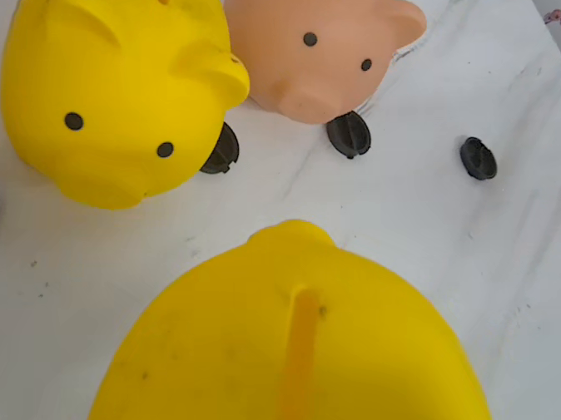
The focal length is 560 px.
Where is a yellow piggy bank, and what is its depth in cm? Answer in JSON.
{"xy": [121, 70], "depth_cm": 20.7}
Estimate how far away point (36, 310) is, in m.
0.245
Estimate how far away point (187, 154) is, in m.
0.234
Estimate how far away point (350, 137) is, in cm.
38.7
